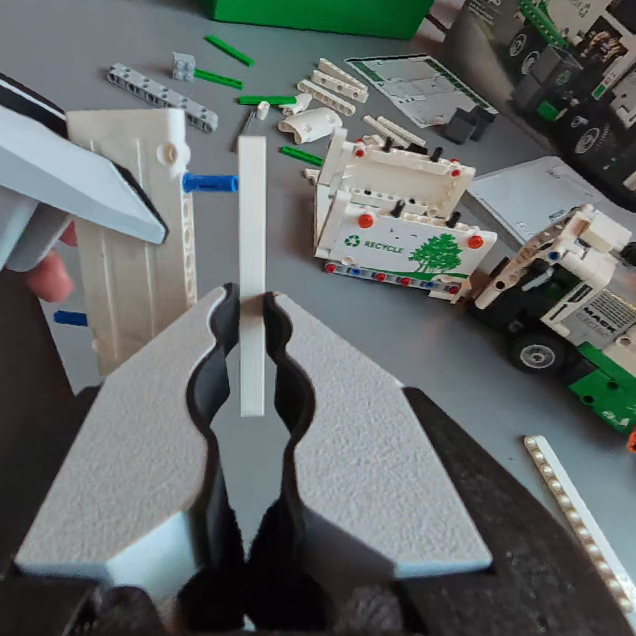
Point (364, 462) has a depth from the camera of 79 mm.
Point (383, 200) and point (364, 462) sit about 285 mm from each other.
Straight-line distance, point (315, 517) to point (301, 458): 11 mm.
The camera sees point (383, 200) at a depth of 342 mm.
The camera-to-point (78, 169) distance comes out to 131 mm.
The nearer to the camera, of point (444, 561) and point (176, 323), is point (444, 561).
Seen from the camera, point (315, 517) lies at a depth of 69 mm.
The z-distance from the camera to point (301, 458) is 78 mm.
